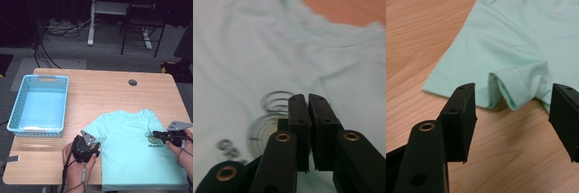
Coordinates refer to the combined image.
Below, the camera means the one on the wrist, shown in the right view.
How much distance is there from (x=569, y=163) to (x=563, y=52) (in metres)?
0.11

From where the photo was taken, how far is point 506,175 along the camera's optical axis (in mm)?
123

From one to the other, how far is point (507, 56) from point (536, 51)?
0.03 meters

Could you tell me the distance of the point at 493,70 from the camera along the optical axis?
0.17 m

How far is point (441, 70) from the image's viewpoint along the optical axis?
17.3 cm

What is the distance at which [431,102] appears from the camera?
0.16 metres

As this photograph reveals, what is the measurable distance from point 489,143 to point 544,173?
4.5cm

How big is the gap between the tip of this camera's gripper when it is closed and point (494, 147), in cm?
4.0

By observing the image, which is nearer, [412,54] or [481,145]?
[481,145]

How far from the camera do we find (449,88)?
16.2 cm

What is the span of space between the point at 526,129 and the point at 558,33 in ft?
0.40

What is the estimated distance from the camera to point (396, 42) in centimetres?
19.6

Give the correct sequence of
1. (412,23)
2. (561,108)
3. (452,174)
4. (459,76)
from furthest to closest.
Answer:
(412,23)
(459,76)
(452,174)
(561,108)

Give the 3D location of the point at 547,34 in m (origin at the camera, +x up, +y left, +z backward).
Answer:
(0.071, -0.074, -0.191)

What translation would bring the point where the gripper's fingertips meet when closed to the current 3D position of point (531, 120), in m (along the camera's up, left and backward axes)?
(-0.013, -0.020, -0.030)

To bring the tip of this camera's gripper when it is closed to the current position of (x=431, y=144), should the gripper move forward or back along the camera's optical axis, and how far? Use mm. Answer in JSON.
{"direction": "back", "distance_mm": 49}

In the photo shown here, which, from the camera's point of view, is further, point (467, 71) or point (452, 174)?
point (467, 71)

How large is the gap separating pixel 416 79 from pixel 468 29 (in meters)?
0.08

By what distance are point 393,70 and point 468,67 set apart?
0.07 metres

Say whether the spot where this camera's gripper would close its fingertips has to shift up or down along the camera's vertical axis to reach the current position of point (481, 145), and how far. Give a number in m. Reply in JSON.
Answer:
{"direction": "down", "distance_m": 0.030}

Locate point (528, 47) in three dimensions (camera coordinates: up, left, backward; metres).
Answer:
(0.052, -0.049, -0.181)

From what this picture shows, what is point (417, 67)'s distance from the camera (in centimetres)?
17.7

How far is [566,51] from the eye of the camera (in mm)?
177

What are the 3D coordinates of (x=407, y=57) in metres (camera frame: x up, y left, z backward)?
(0.040, 0.076, -0.184)

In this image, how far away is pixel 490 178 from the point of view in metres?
0.12

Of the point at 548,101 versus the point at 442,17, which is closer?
the point at 548,101

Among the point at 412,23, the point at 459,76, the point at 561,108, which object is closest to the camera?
the point at 561,108
